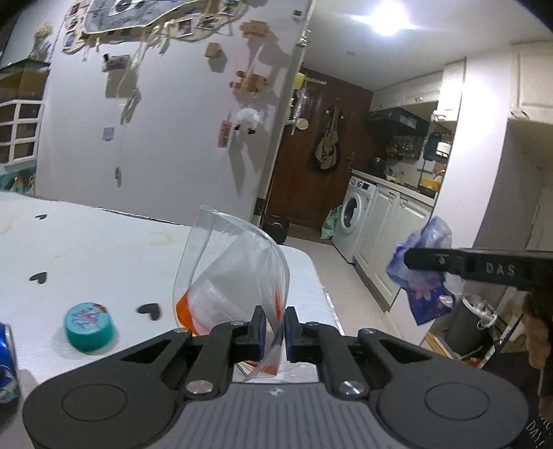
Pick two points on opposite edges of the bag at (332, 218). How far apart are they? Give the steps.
True size ≈ 42.4 cm
Edge pixels: (324, 238), (337, 206)
Size in the image = √((337 − 324)² + (238 − 206)²) = 35 px
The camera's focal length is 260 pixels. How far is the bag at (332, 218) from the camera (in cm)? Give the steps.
Depth = focal length × true size ÷ size in the image = 260 × 42.4 ÷ 35 = 315.0 cm
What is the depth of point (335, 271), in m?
2.376
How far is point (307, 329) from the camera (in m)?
0.105
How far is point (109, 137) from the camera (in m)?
0.829
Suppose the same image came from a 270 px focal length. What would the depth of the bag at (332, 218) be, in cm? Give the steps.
Depth = focal length × true size ÷ size in the image = 270 × 42.4 ÷ 35 = 327.1 cm
